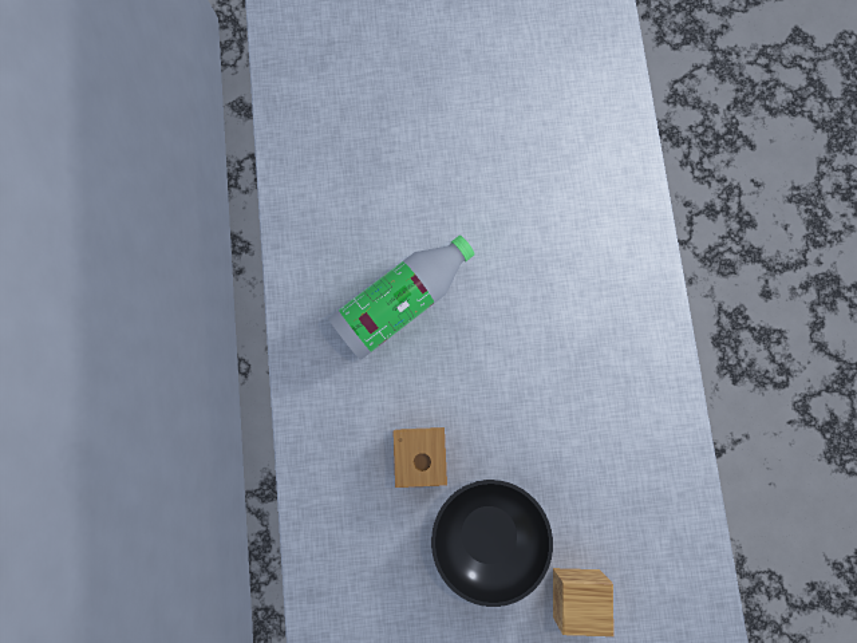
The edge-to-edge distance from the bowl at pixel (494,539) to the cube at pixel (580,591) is 1.5 cm.
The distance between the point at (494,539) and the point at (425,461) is 12.0 cm.
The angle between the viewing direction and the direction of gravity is 9 deg.
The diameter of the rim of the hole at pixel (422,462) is 2.0 cm.
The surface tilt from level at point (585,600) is 0 deg.
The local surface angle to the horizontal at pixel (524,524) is 34 deg.
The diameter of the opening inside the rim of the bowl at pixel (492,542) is 12.3 cm.
